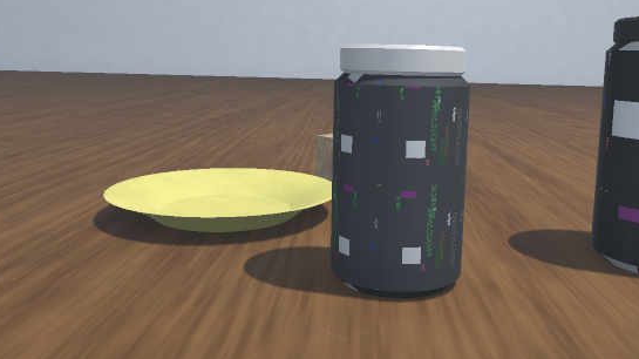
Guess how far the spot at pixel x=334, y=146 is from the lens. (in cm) 32.8
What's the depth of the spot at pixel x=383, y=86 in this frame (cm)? 29.4
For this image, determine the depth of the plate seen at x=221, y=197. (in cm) 52.4
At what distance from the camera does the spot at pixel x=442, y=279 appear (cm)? 31.8
